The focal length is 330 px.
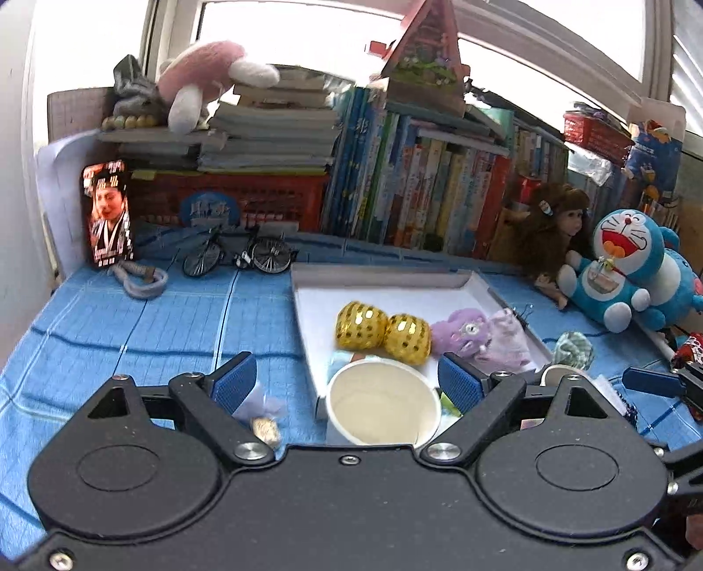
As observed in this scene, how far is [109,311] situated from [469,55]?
35.03 inches

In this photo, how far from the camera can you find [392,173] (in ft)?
1.884

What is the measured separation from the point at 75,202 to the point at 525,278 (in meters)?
0.831

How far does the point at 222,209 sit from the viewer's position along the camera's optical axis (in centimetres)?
50.8

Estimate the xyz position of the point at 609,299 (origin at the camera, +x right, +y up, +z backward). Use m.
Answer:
(0.475, -0.043, -0.460)

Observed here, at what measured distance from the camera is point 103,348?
278mm

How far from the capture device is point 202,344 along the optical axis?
0.324m

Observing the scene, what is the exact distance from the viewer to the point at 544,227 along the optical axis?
1.859 ft

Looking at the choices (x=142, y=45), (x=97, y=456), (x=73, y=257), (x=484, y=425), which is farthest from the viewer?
(x=142, y=45)

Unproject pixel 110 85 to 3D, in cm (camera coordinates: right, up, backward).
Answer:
(-42.0, 33.5, -38.5)

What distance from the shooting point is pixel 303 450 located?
0.060m

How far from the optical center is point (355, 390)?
0.223 meters

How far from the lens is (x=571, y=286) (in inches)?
21.07

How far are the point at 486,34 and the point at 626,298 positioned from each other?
2.180ft

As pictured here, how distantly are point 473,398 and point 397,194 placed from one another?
538 millimetres

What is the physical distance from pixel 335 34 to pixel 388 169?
14.40 inches

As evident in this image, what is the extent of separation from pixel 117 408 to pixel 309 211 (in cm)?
48.7

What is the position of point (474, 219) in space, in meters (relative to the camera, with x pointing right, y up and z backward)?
(0.266, 0.120, -0.656)

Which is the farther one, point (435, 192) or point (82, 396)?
point (435, 192)

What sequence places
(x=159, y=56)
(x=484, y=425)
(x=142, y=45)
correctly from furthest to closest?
(x=159, y=56) > (x=142, y=45) > (x=484, y=425)

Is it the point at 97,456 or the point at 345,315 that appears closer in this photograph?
the point at 97,456

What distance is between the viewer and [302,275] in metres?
0.447
